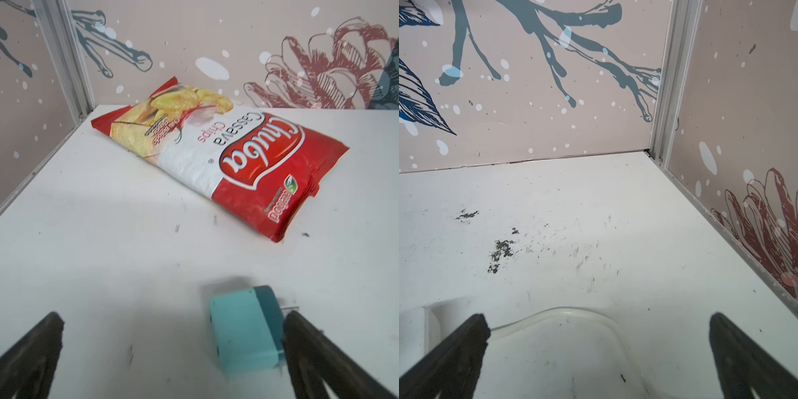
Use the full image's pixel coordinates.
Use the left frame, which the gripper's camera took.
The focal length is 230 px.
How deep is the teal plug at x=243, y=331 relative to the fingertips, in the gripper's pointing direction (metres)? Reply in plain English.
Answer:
Looking down the gripper's axis, the fingertips are behind the teal plug at x=243, y=331 by 0.026 metres.
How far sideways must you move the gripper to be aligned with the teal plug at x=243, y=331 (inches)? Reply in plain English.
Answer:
Seen from the wrist camera, the teal plug at x=243, y=331 is offset from the fingertips by 1.8 inches right.
